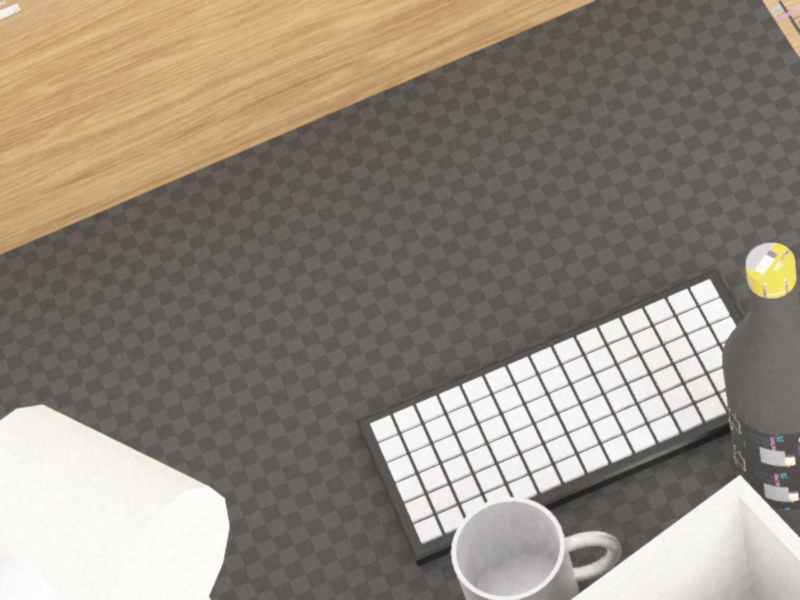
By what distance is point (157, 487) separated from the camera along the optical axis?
1.211 meters

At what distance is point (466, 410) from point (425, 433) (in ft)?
0.117

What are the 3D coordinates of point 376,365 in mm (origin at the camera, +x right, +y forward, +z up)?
(-18, 1801, -51)

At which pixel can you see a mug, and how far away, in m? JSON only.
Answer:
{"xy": [523, 553], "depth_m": 1.685}

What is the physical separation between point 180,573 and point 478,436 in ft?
1.715

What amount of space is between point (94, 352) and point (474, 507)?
1.174 feet

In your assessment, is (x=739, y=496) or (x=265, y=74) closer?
(x=739, y=496)

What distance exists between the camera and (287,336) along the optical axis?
6.007 feet

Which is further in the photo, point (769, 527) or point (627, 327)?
point (627, 327)

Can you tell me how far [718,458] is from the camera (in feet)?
5.583

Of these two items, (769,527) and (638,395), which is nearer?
(769,527)

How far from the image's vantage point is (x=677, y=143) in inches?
73.24

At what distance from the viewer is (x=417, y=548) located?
1.693 metres

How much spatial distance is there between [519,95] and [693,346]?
29.6 centimetres

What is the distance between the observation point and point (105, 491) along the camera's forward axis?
1206mm

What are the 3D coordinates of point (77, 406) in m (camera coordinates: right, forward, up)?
(-0.256, 1.833, -0.085)

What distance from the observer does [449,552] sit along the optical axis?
1698 mm

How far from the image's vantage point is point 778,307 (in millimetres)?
1445
